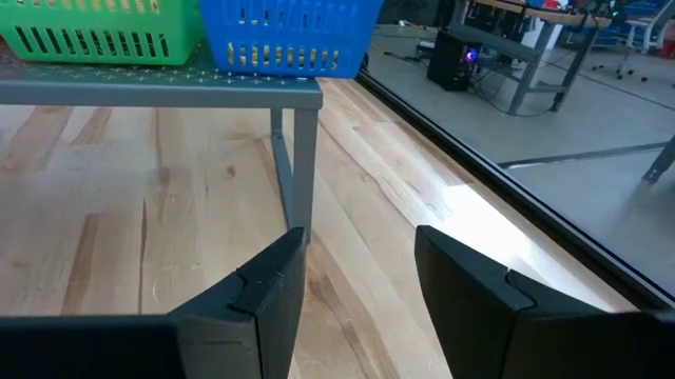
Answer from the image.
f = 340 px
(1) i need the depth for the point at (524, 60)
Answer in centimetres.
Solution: The depth is 292.6 centimetres.
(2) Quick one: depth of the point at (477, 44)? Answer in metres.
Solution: Roughly 3.157 metres.
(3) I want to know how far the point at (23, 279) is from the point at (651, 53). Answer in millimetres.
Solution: Best guess: 6454 millimetres.
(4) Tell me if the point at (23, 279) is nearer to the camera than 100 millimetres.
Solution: No.
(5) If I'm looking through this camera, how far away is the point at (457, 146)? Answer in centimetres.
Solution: It's roughly 45.0 centimetres from the lens.
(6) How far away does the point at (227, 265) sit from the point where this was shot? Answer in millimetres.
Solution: Close to 260 millimetres.
